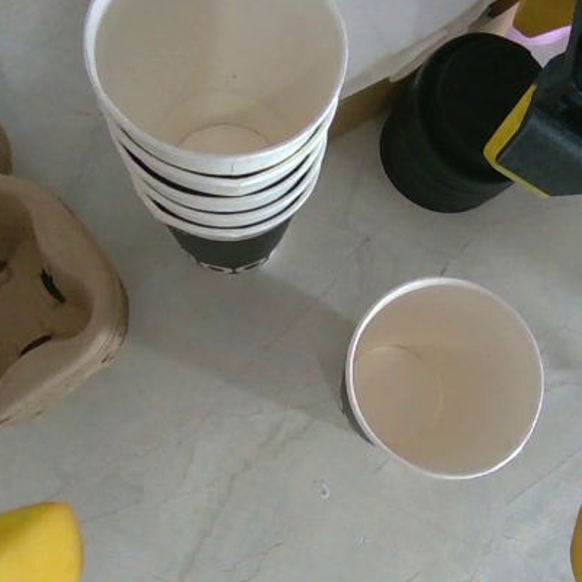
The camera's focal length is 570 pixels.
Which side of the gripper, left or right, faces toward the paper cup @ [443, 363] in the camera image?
right
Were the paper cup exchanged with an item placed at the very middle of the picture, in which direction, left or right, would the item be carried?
right
